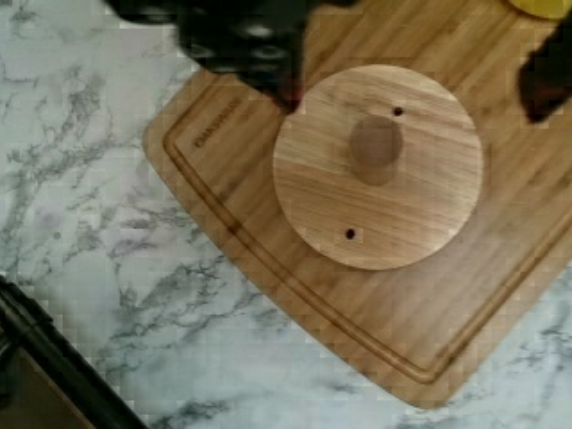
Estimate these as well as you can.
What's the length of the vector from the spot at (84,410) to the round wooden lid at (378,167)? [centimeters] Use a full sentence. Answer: Going straight from the spot at (84,410) to the round wooden lid at (378,167) covers 22.9 cm.
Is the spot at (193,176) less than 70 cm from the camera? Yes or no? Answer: Yes
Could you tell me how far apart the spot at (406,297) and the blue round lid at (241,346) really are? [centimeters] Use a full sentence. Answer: I can't answer that: there isn't a blue round lid in the photo.
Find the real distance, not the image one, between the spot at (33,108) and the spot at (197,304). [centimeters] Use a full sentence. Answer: The 3D distance between the spot at (33,108) and the spot at (197,304) comes to 21.9 cm.
